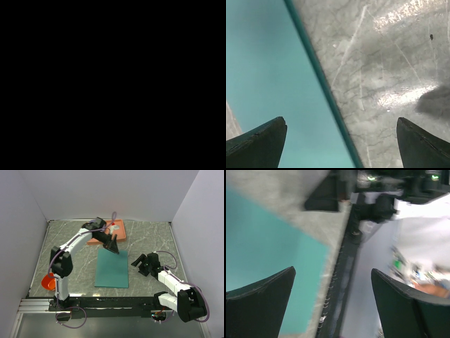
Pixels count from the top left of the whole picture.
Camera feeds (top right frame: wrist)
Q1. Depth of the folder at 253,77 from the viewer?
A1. Around 309 mm.

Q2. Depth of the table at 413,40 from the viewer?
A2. Around 138 mm.

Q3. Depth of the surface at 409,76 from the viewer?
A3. Around 149 mm.

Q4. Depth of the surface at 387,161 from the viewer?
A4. Around 193 mm.

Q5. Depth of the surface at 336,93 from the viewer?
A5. Around 206 mm.

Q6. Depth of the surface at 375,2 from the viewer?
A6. Around 148 mm.

